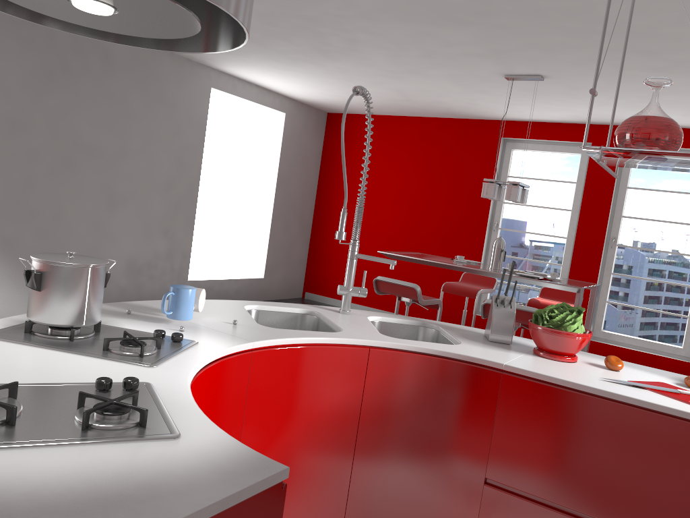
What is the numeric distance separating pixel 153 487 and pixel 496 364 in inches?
54.8

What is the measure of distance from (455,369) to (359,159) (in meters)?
6.16

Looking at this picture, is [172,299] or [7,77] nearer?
[172,299]

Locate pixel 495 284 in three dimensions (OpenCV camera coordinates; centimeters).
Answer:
(151, 26, 599)

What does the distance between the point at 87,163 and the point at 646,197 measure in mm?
5546

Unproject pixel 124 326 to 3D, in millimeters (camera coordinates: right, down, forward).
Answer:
(-651, 198, 1769)

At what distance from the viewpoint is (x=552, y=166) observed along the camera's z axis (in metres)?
6.78

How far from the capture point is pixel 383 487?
2121 millimetres

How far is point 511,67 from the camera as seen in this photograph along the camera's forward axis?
469 cm

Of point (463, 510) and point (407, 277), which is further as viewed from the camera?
point (407, 277)

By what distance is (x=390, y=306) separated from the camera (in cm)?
772

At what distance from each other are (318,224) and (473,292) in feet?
10.3

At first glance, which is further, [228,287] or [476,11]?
[228,287]

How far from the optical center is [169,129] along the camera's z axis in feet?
19.7

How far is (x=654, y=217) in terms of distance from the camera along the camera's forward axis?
245 inches

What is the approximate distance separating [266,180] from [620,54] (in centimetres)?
465

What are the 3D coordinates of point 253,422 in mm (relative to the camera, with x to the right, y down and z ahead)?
(-286, 507, 1856)

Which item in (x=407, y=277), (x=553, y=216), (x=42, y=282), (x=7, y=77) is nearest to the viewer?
(x=42, y=282)

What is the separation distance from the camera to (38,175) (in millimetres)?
4960

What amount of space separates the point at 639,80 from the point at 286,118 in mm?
4234

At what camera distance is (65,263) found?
1.48 metres

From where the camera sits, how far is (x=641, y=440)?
5.82 feet

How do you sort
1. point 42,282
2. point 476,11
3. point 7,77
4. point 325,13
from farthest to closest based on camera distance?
point 7,77 → point 325,13 → point 476,11 → point 42,282
